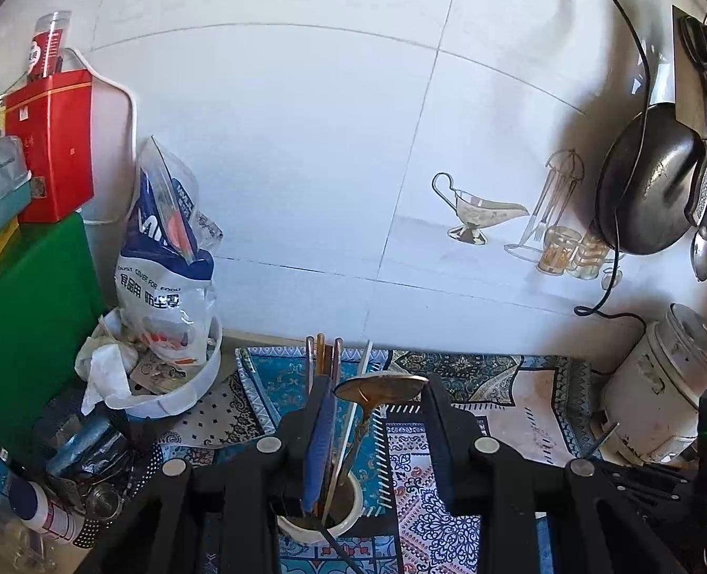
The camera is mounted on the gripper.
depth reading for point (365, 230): 15.2 in.
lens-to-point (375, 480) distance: 14.3 in.
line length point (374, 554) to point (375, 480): 4.1 in.
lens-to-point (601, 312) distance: 17.6 in.
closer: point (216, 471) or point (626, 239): Point (216, 471).
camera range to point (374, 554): 10.9 in.
